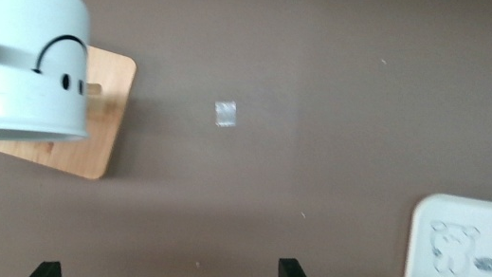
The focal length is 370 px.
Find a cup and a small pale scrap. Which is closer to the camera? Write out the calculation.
Cup: at (4, 78), depth: about 18.4 cm
Small pale scrap: at (225, 108), depth: about 47.4 cm
Compare the depths: 18.4 < 47.4
Closer: cup
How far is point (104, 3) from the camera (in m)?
0.481
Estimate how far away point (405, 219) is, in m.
0.467
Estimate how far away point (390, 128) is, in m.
0.474
